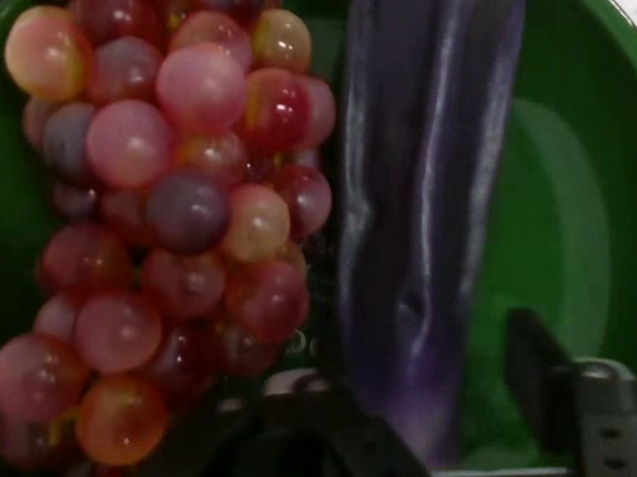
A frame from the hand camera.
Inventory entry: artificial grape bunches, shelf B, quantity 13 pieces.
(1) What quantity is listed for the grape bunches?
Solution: The listed quantity is 13 pieces.
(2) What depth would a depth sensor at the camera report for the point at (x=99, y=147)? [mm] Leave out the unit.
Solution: 173
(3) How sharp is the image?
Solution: Somewhat soft and blurry
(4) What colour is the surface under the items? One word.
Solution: Green
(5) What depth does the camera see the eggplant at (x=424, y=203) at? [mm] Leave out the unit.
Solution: 190
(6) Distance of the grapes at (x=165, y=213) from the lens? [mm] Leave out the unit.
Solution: 171
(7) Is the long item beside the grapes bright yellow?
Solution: No, the long item beside the grapes is dark purple.
